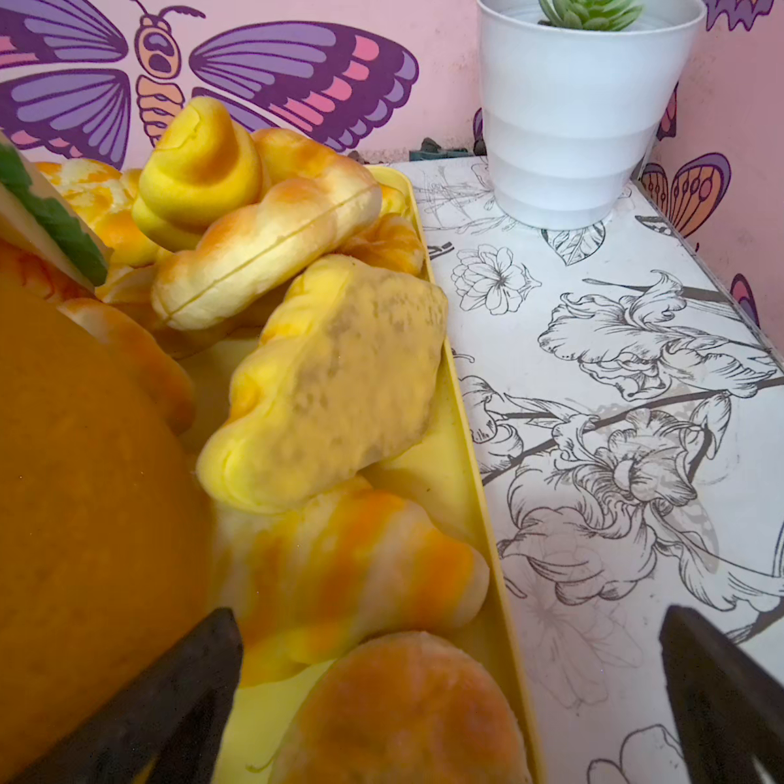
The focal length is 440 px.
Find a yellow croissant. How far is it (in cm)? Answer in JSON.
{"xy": [343, 570], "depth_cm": 13.4}
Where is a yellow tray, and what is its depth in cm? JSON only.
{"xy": [431, 475], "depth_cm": 19.4}
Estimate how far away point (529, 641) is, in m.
0.159
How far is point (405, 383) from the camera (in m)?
0.174
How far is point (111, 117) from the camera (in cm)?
35.2
